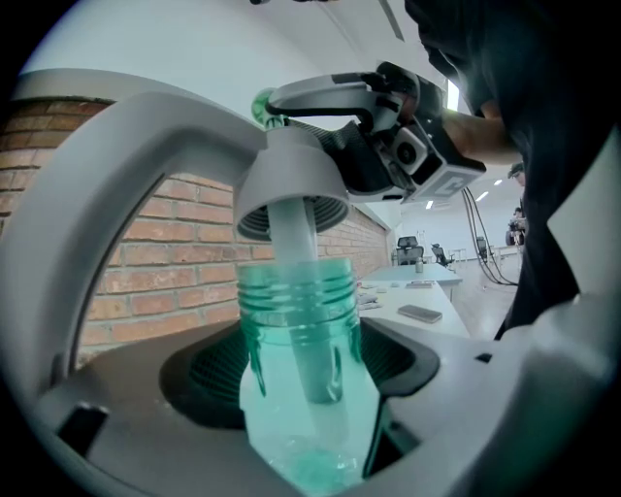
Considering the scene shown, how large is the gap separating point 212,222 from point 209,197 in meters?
0.08

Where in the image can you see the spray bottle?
(303, 408)

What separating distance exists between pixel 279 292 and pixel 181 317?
16.10 inches

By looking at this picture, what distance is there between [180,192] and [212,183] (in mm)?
104

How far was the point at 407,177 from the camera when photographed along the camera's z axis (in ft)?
0.35

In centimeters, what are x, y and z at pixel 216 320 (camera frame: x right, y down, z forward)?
(-25.7, 21.0, 35.3)

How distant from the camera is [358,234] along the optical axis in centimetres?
137.0

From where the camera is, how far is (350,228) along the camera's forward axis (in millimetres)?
1228

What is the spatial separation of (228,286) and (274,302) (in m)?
0.41

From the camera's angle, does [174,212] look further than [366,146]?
Yes

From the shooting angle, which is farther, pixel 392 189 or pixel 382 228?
pixel 382 228

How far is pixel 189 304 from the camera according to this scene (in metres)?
0.31

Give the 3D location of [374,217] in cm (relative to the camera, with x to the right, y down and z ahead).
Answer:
(80.2, -35.5, 166.3)

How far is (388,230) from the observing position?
8.735 ft

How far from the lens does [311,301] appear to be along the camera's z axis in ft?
0.21

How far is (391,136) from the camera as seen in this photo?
0.11 meters

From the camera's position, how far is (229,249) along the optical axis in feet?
1.38

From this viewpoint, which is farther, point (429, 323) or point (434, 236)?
point (434, 236)
